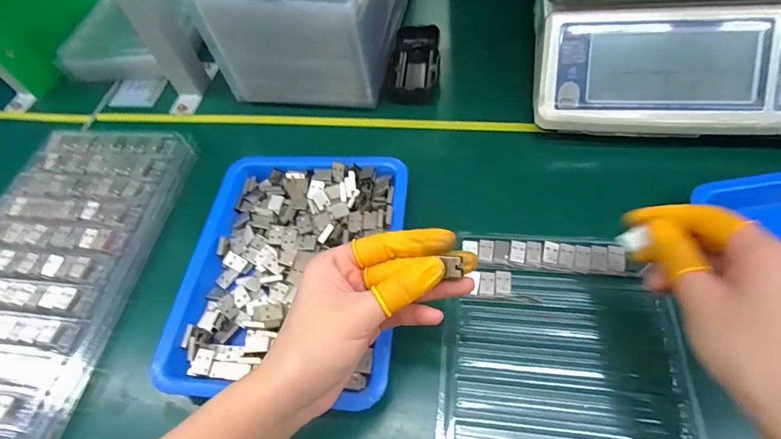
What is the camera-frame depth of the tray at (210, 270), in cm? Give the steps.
Edge pixels: (154, 352), (391, 350)
Physical span across the line of sight ~ 20.0 cm
Span in the image = sqrt((391 - 154)**2 + (352 - 350)**2) = 237 px
Focal length ~ 420 px
Depth = focal length * physical span / span in the image = 420 * 20.0 / 237 = 35.4 cm
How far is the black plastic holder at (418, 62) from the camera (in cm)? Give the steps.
Edge pixels: (416, 26), (416, 91)
Physical span across the line of sight ~ 7.5 cm
Span in the image = 91 - 26 = 65 px
Depth = focal length * physical span / span in the image = 420 * 7.5 / 65 = 48.5 cm
